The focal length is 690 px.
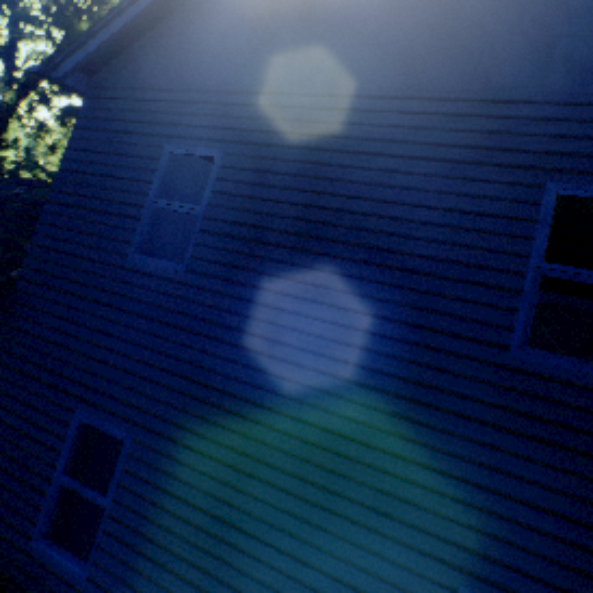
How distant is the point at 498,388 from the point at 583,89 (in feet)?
9.32

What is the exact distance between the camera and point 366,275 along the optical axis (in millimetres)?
7034

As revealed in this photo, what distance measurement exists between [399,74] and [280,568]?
201 inches

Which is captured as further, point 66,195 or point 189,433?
point 66,195

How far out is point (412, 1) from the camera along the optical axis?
24.3 feet

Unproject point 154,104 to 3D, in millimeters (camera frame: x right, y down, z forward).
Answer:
(-1969, -2681, 9344)

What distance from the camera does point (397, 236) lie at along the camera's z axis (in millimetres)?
6931

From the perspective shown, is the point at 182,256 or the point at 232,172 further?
the point at 182,256

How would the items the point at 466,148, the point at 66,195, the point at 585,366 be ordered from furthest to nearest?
the point at 66,195
the point at 466,148
the point at 585,366

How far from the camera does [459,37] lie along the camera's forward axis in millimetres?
6984

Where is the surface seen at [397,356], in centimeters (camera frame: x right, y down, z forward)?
(95, 52, 669)

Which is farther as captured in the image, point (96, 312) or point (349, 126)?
point (96, 312)

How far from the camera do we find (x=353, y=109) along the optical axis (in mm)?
7531

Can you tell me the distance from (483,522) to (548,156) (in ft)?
10.6

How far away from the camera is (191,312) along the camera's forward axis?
26.8ft

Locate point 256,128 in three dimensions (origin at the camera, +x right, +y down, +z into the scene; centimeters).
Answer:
(-49, -207, 824)

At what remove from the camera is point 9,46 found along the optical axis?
2792 cm

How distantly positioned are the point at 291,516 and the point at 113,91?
642 cm

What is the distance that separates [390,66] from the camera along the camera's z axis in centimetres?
738

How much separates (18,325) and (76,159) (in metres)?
2.48

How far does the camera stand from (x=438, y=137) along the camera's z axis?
690 cm

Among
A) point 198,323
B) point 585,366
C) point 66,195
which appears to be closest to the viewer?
point 585,366

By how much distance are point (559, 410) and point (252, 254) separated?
3637mm
